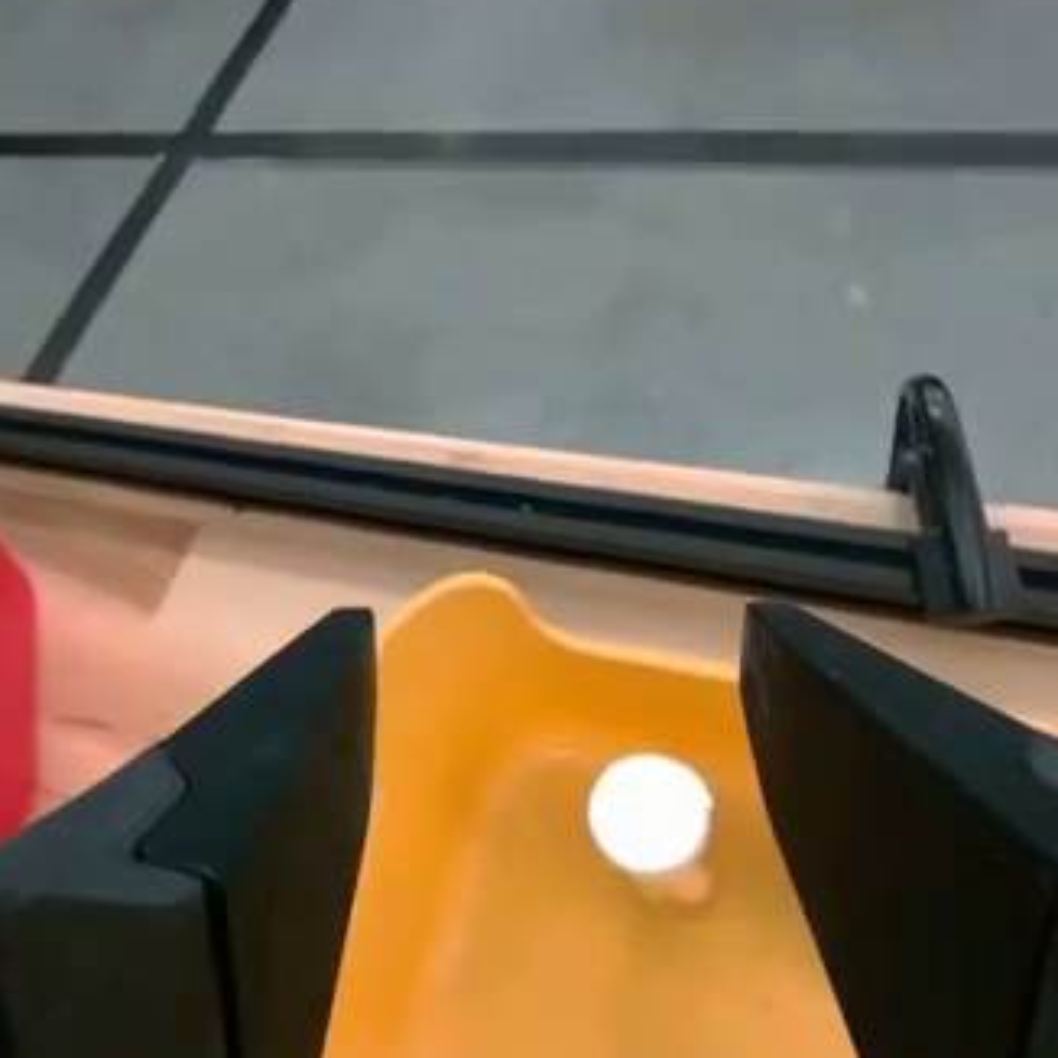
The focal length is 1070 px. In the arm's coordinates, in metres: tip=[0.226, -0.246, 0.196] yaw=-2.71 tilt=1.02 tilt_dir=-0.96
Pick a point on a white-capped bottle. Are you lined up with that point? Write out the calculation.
White-capped bottle: at (650, 819)
Spot straight below the gripper: (752, 1011)
Gap right in the image ≈ -0.013 m
Gap up in the image ≈ 0.029 m
Image right, in the arm's axes = (cos(yaw), sin(yaw)) = (cos(-2.71), sin(-2.71)) = (-0.908, -0.418)
Image up, in the arm's axes = (-sin(yaw), cos(yaw)) = (0.418, -0.908)
Move = gap right · image right + gap up · image up = -0.013 · (-0.908, -0.418) + 0.029 · (0.418, -0.908) = (0.024, -0.021) m
Target = tip + move = (0.226, -0.246) + (0.024, -0.021) = (0.250, -0.267) m
Distance to move = √(0.024² + (-0.021)²) = 0.032 m
Lined up (within 0.02 m)? 0.032 ≥ 0.02, so no
